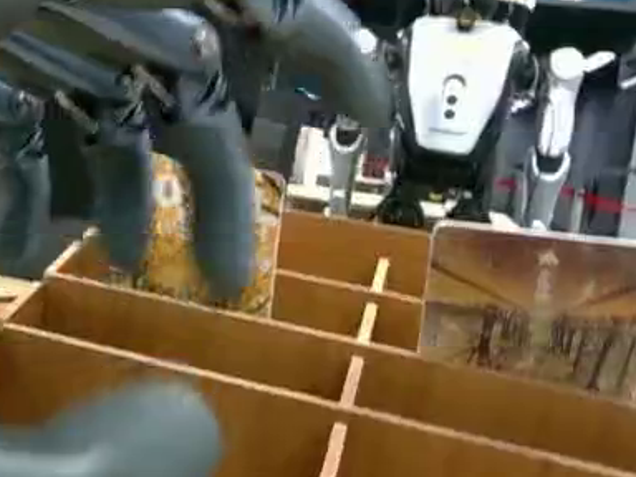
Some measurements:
What depth would a depth sensor at the camera report for the surface at (597, 401)? Use millimeters. Leave out the unit.
188
What's the depth of the surface at (611, 429) in this frame? Use millimeters. Leave out the unit.
188
I'd like the distance from the camera to the surface at (370, 398). Use millimeters. Leave out the unit.
194
Depth estimate for the surface at (68, 353), please. Use millimeters. Leave out the unit.
183
depth from camera for the surface at (136, 298)
Use millimeters. Leave out the unit.
204
